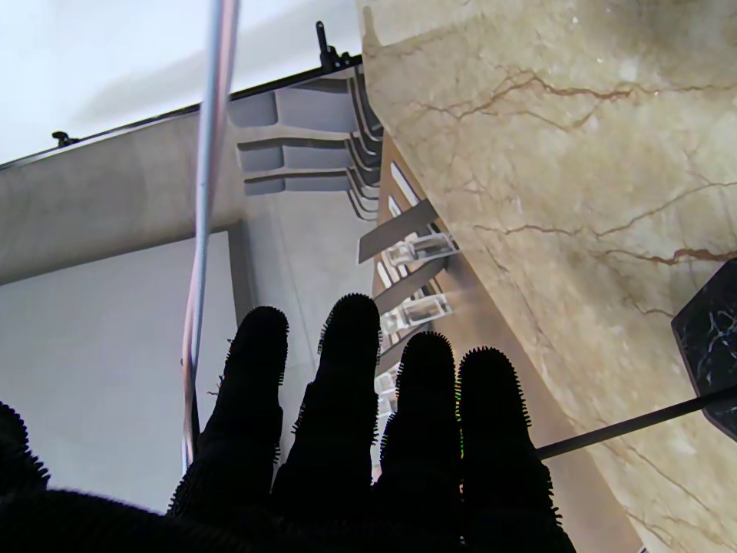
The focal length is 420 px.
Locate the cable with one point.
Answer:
(203, 193)

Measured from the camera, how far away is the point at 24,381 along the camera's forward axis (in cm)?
50.4

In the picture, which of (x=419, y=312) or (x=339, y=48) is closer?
(x=419, y=312)

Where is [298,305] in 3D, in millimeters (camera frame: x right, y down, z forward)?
(-96, 39, 561)

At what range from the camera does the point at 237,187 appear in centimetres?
77.0

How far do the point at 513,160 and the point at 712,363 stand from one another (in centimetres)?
20.5

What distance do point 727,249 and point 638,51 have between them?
10.1cm

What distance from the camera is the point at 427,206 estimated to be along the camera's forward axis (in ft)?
2.25

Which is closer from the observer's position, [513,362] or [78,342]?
[513,362]

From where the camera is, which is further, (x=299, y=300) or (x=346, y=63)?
(x=346, y=63)

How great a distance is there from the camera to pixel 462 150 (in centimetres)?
45.1

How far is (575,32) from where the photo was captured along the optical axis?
0.26 metres

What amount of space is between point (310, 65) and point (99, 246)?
42.94 inches

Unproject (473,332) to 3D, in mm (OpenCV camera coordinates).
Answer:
(121, 66, 514)

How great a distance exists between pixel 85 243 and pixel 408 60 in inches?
23.28

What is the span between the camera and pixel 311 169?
79.9 centimetres

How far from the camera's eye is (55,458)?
1.443 ft

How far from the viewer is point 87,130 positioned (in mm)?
1410
